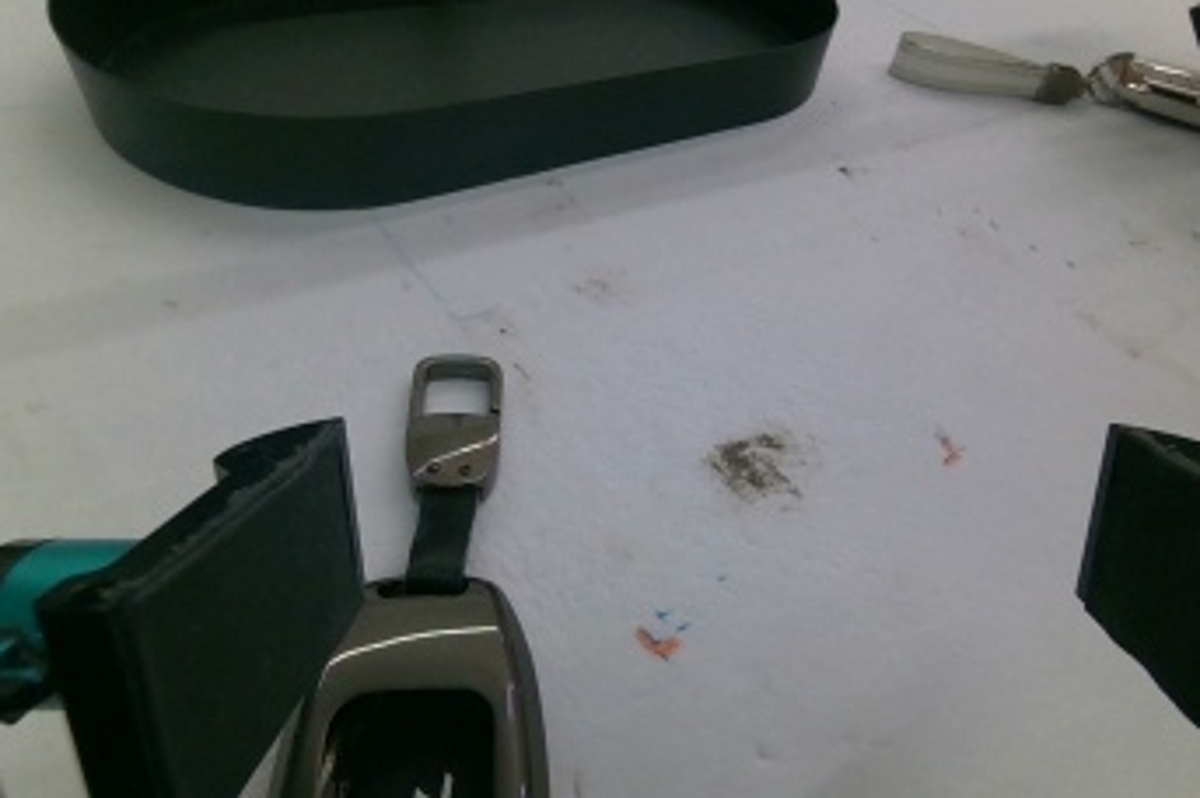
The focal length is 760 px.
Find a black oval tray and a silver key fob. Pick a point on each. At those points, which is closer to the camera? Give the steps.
Black oval tray: at (428, 113), depth ≈ 22.4 cm
Silver key fob: at (1187, 92), depth ≈ 37.0 cm
Compare the depths: 22.4 < 37.0
Closer: black oval tray
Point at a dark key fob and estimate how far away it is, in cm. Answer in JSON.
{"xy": [428, 726], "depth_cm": 12.5}
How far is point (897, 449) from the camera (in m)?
0.202
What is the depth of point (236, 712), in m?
0.064
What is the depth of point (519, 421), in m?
0.189
